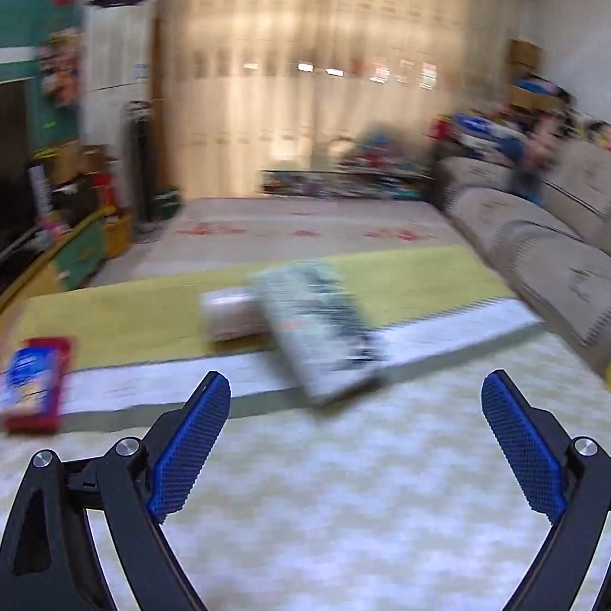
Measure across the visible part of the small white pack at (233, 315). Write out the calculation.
Real size ≈ 4.4 cm
Endpoints: (228, 288), (238, 338)
Size in pixels = sqrt((238 - 228)^2 + (338 - 288)^2) = 51 px
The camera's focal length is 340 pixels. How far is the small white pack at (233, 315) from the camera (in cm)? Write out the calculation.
Distance from the camera = focal length * real size / size in pixels = 340 * 4.4 / 51 = 29.3 cm
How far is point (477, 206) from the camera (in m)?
1.767
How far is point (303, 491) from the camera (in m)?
0.186
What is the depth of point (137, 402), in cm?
21.9
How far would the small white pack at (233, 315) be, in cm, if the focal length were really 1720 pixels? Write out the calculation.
Distance from the camera = focal length * real size / size in pixels = 1720 * 4.4 / 51 = 148.4 cm
